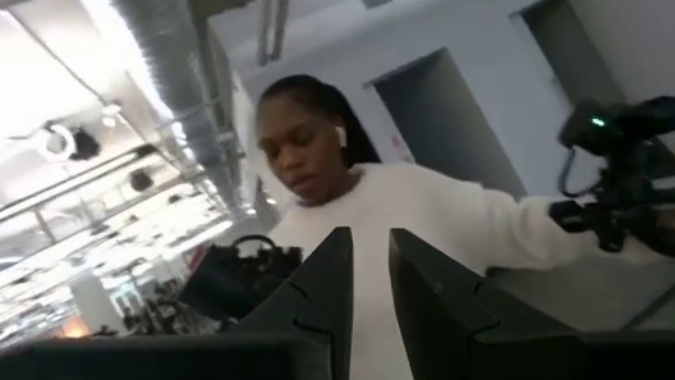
point <191, 198> camera depth (m): 4.96
measured distance point <523, 132> to point <417, 85> (m): 1.16
d(point <646, 308>, point <191, 198>) (m): 4.40
point <446, 99> depth beyond point <646, 308> (m): 1.84
point <417, 85> depth (m): 4.34
